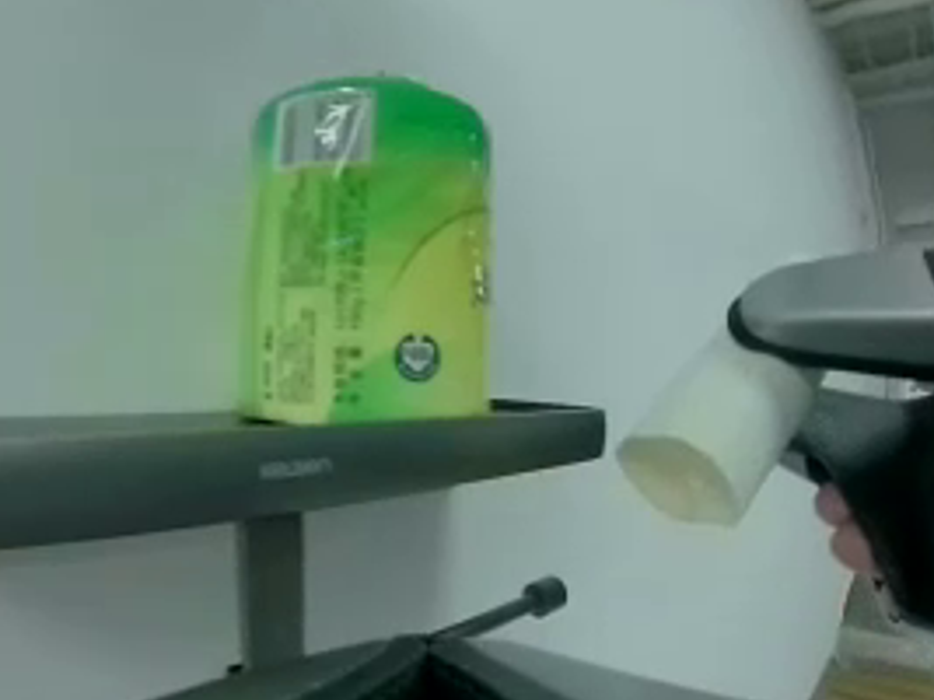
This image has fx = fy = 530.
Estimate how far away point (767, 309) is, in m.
0.14
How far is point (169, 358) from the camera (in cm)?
18.8
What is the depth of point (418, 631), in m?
0.27
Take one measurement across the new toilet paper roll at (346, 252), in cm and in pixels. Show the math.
Physical size ~ 7.4 cm
Edge pixels: (246, 252), (487, 252)
Apparent size = 487 - 246 = 241 px
